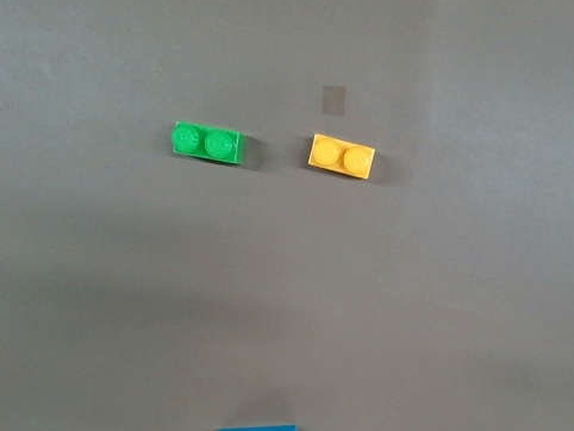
Sweeping your eyes across this photo in one direction, from which side, right or left, should you start so that the yellow block at (x=334, y=154) is seen before the green brick at (x=208, y=142)?
right
A pointer held at the yellow block at (x=334, y=154) should indicate the green brick at (x=208, y=142). Which way in the image does it aim horizontally, left or right?
left
